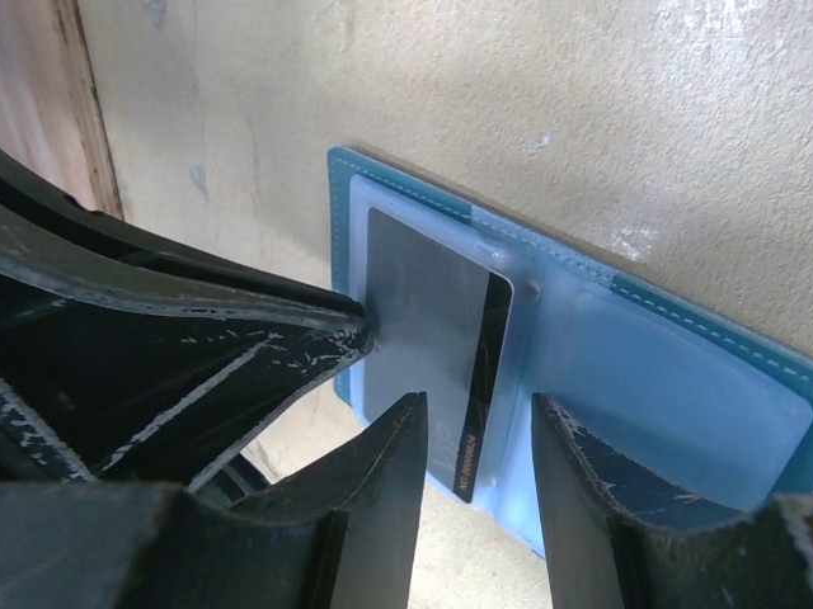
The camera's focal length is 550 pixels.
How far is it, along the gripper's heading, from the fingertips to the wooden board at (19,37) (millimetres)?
239 millimetres
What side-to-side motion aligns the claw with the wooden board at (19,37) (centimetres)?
25.7 centimetres left
